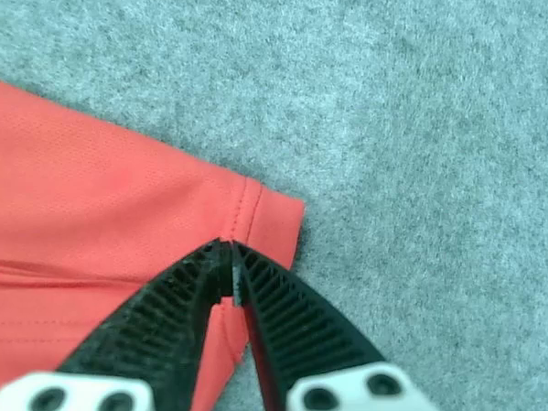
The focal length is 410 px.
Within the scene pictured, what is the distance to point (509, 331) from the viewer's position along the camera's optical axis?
22.0 cm

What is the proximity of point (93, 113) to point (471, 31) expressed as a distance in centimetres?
19.0

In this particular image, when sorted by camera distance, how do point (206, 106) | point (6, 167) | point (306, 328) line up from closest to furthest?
point (306, 328) → point (6, 167) → point (206, 106)

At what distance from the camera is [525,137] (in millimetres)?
227

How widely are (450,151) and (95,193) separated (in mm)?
168

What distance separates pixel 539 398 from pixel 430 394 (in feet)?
0.22

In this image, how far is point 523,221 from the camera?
0.739 ft

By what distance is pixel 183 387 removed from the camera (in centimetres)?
8.9

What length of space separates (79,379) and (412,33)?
0.20 meters

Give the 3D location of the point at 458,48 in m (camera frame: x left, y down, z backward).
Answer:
(-0.094, -0.080, -0.214)

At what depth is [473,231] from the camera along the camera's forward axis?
216mm

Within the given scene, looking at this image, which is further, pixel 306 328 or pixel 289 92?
pixel 289 92

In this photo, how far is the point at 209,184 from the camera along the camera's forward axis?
164 mm

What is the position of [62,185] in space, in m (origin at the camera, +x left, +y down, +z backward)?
(0.081, -0.008, -0.157)

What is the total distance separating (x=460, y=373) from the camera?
21.1cm

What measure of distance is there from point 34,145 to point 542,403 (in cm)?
27.3

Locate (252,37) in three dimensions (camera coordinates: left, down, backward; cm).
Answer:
(1.0, -7.7, -19.0)

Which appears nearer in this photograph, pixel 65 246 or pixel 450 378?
pixel 65 246

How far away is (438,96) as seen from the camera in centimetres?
21.0

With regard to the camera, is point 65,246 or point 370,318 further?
point 370,318

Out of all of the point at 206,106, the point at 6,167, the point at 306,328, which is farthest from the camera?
the point at 206,106

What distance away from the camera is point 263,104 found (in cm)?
19.0

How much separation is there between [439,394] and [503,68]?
17.0cm
